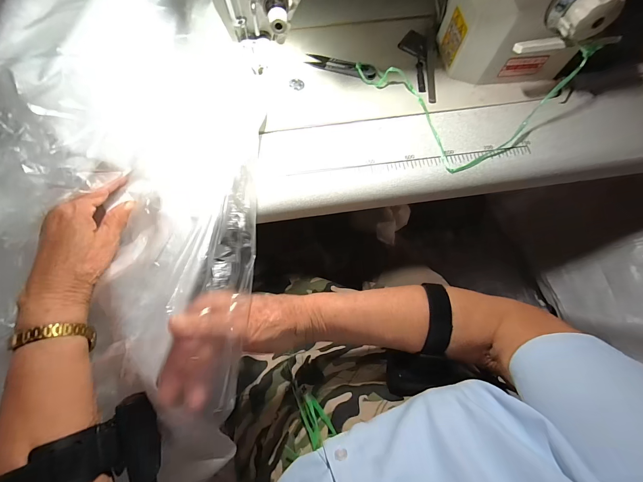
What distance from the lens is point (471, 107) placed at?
380 mm

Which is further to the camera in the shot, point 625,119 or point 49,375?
point 625,119

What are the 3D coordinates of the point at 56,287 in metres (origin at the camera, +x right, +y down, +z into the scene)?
(-0.229, 0.040, 0.252)

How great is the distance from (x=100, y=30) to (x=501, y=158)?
0.45 m

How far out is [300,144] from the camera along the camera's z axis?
1.227 ft

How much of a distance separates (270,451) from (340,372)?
123 millimetres

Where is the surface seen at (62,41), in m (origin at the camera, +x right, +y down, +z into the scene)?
(-0.238, -0.184, 0.268)

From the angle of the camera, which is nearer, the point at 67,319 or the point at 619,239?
the point at 67,319

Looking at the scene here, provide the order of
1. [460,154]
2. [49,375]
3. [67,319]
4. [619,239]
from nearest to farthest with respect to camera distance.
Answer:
[49,375], [67,319], [460,154], [619,239]

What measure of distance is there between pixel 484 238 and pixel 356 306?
2.154ft

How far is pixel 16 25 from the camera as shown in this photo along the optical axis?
0.881ft

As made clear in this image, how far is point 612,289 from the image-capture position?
0.52 meters

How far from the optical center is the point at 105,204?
32.0cm

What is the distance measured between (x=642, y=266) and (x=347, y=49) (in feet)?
1.97

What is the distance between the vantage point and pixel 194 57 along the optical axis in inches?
13.19

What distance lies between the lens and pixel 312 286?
0.49 metres

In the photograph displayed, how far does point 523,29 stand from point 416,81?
120 mm

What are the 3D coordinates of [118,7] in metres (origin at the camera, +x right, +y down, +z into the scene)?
(-0.197, -0.227, 0.283)

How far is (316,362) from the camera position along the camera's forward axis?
0.37m

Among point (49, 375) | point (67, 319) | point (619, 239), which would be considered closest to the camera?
point (49, 375)

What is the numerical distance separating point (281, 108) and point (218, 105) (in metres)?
0.08

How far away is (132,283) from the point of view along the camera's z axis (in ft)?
0.83

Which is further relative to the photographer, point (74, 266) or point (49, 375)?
point (74, 266)
